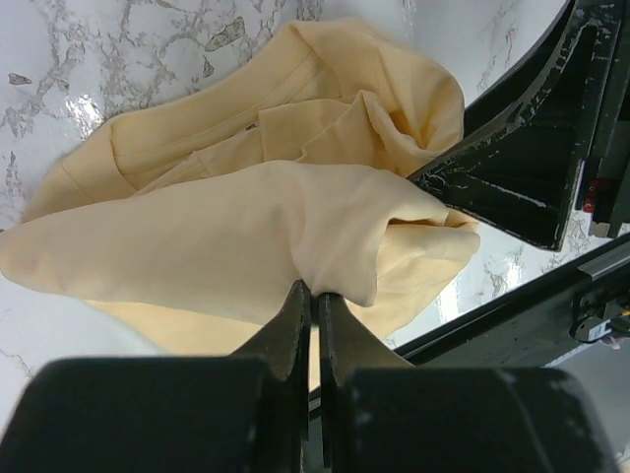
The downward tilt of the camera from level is 57 deg.
